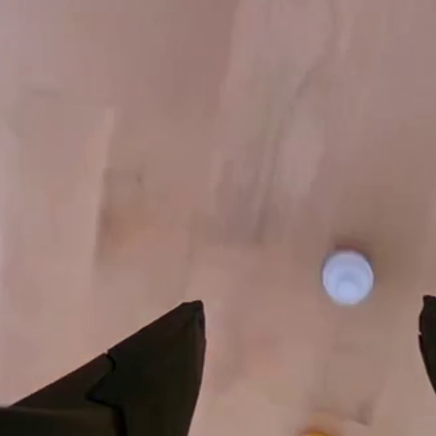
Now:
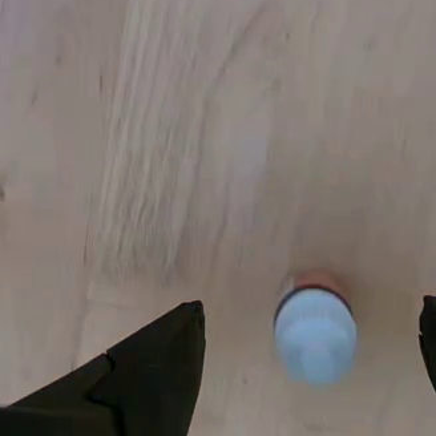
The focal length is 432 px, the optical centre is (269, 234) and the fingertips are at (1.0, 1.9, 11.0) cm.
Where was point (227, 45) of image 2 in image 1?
[296, 89]
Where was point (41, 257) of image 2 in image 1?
[165, 226]
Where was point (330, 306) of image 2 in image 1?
[357, 260]
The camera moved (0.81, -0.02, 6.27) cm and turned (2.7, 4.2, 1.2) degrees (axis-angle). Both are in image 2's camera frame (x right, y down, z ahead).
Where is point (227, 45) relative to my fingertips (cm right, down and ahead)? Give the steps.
Same point in image 1: (296, 89)
Lens distortion: small
With the camera's turn undone = (296, 89) rotated by (-2.7, -4.2, -1.2) degrees = (261, 111)
Parallax in y = 111 − 45 = 66 px
Pixels from centre = 111 − 234 = -123 px
Depth = (focal length × move down − pixels from centre × move ahead) ÷ parallax = (432 × (-0.02) − (-123) × 6.27) ÷ 66 = (-8.64 − (-771.21)) ÷ 66 = 762.57 ÷ 66 = 11.6 cm
Right of the camera = (x − centre x) × depth ÷ focal length = (227 − 269) × 11.6 ÷ 432 = -1.1 cm
Down from the camera = (y − centre y) × depth ÷ focal length = (45 − 234) × 11.6 ÷ 432 = -5.1 cm
Offset = (right, down, depth) − fingertips = (-1.1, -5.1, 11.6) − (1.0, 1.9, 11.0) = (-2.1, -7.0, 0.6) cm
Would the fingertips close on that exact spot? no
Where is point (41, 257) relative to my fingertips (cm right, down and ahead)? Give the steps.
Same point in image 1: (165, 226)
Lens distortion: small
With the camera's turn undone = (165, 226) rotated by (-2.7, -4.2, -1.2) degrees = (131, 249)
Parallax in x = 131 − 41 = 90 px
Pixels from centre = 131 − 269 = -138 px
Depth = (focal length × move right − pixels from centre × move ahead) ÷ parallax = (432 × 0.81 − (-138) × 6.27) ÷ 90 = (349.92 − (-865.26)) ÷ 90 = 1215.18 ÷ 90 = 13.5 cm
Right of the camera = (x − centre x) × depth ÷ focal length = (41 − 269) × 13.5 ÷ 432 = -7.1 cm
Down from the camera = (y − centre y) × depth ÷ focal length = (257 − 234) × 13.5 ÷ 432 = 0.7 cm
Offset = (right, down, depth) − fingertips = (-7.1, 0.7, 13.5) − (1.0, 1.9, 11.0) = (-8.1, -1.2, 2.5) cm
Would the fingertips close on that exact spot? no
